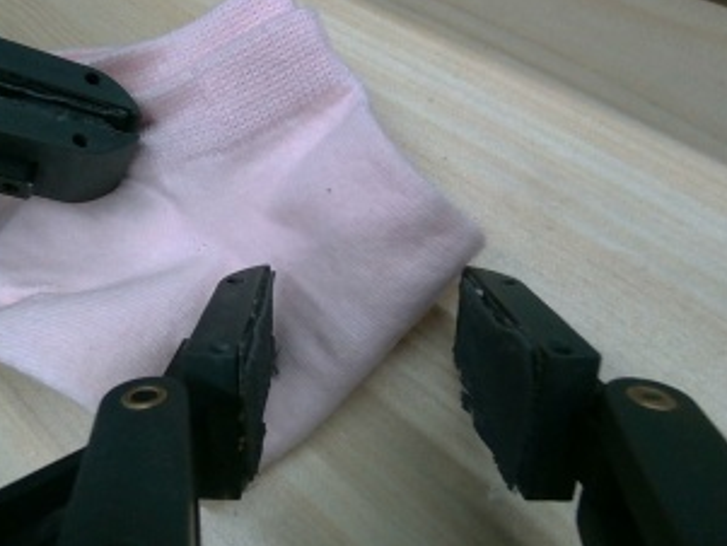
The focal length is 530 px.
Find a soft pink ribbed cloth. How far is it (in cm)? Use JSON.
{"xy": [274, 182], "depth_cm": 10.5}
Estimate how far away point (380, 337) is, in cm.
10.8
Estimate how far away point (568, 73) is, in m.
0.133
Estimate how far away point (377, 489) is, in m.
0.105
